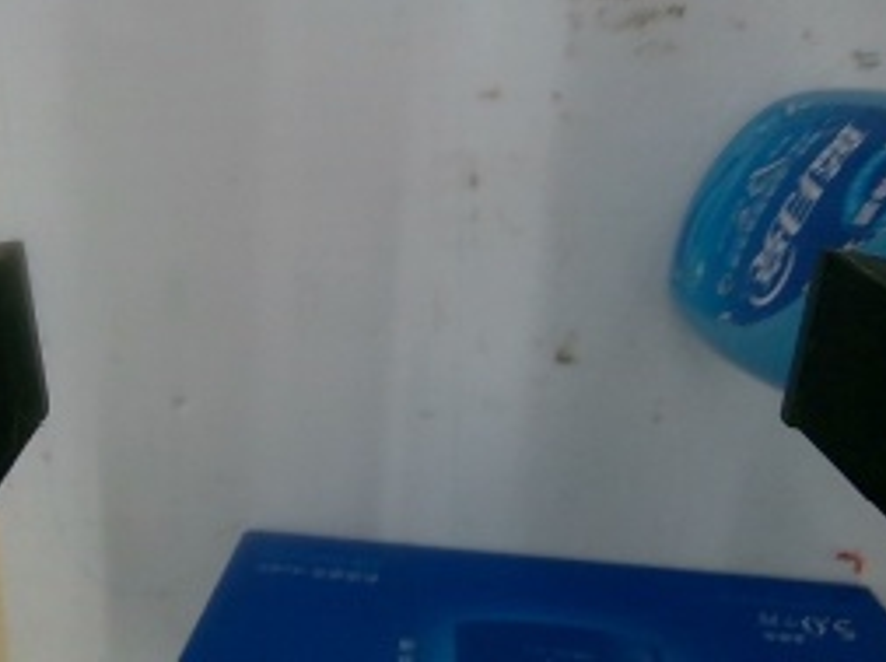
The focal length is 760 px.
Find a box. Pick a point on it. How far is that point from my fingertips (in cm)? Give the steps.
Where the fingertips would meet: at (401, 292), depth ≈ 11.4 cm
Box: at (323, 600), depth ≈ 27.7 cm
Forward = object depth − fingertip depth = 27.7 − 11.4 = 16.3 cm
Right of the fingertips ≈ -1.4 cm
Down from the fingertips ≈ 12.4 cm
Straight-line distance = √(forward² + right² + down²) = √(16.3² + (-1.4)² + 12.4²) = 20.5 cm
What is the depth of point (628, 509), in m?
0.297
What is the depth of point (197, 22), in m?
0.285
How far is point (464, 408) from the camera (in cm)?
29.9
